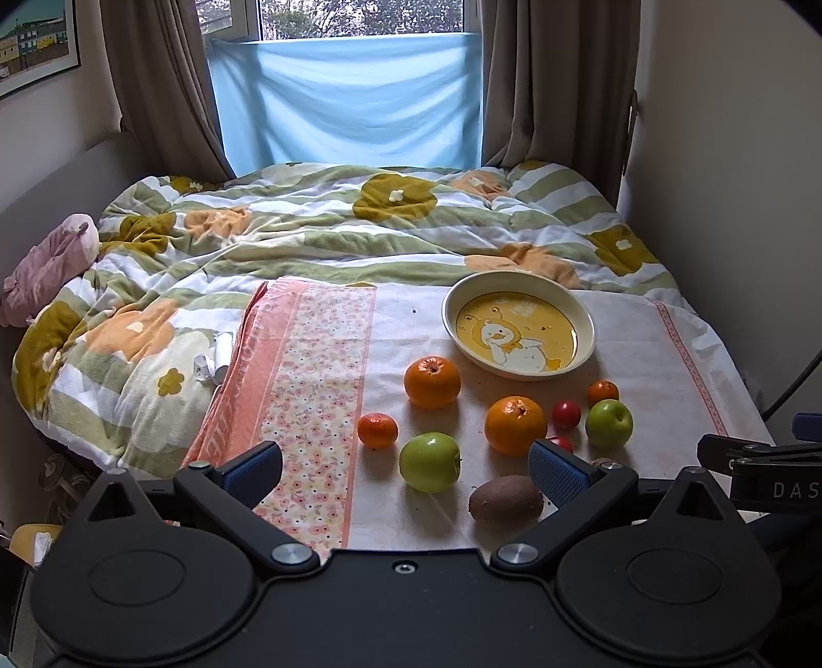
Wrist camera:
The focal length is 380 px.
Input: Which is longer when measured in real life, the smaller orange fruit located at (378, 432) or the green apple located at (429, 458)?
A. the smaller orange fruit
B. the green apple
Output: B.
Input: Imagine sliding the smaller orange fruit located at (378, 432) to where the green apple located at (429, 458) is: how far left/right, up/down and forward/back does it go, by the camera's axes?
A. right by 4.6 cm, then down by 1.5 cm, then back by 3.8 cm
B. left by 4.6 cm, then down by 1.5 cm, then back by 3.8 cm
Output: A.
